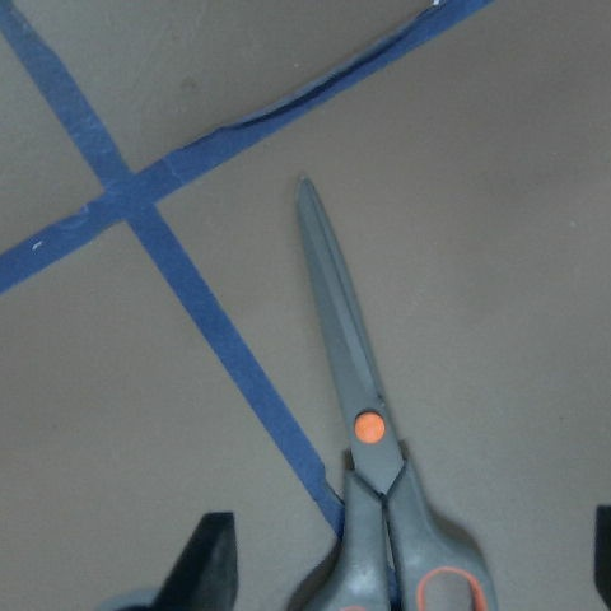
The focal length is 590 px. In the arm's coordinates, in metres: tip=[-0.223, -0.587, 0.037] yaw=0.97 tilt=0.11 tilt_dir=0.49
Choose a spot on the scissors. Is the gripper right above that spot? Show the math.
Scissors: at (383, 490)
Spot straight below the gripper: (393, 465)
Gap right in the picture ≈ -0.004 m
Gap up in the picture ≈ -0.009 m
Picture right, in the arm's axes = (cos(yaw), sin(yaw)) = (cos(0.97), sin(0.97)) = (0.565, 0.825)
Picture up, in the arm's axes = (-sin(yaw), cos(yaw)) = (-0.825, 0.565)
Move = gap right × picture right + gap up × picture up = -0.004 × (0.565, 0.825) + (-0.009) × (-0.825, 0.565) = (0.005, -0.008) m
New position = tip + move = (-0.223, -0.587) + (0.005, -0.008) = (-0.218, -0.595) m
Length of the move = √(0.005² + (-0.008)²) = 0.009 m
Lined up (within 0.02 m)? 0.009 < 0.02, so yes
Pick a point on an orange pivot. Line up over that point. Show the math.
Orange pivot: at (369, 425)
Spot straight below the gripper: (393, 465)
Gap right in the picture ≈ -0.008 m
Gap up in the picture ≈ 0.014 m
Picture right, in the arm's axes = (cos(yaw), sin(yaw)) = (cos(0.97), sin(0.97)) = (0.565, 0.825)
Picture up, in the arm's axes = (-sin(yaw), cos(yaw)) = (-0.825, 0.565)
Move = gap right × picture right + gap up × picture up = -0.008 × (0.565, 0.825) + 0.014 × (-0.825, 0.565) = (-0.016, 0.001) m
New position = tip + move = (-0.223, -0.587) + (-0.016, 0.001) = (-0.239, -0.586) m
Length of the move = √((-0.016)² + 0.001²) = 0.016 m
Lined up to begin with (within 0.02 m)? 0.016 < 0.02, so yes
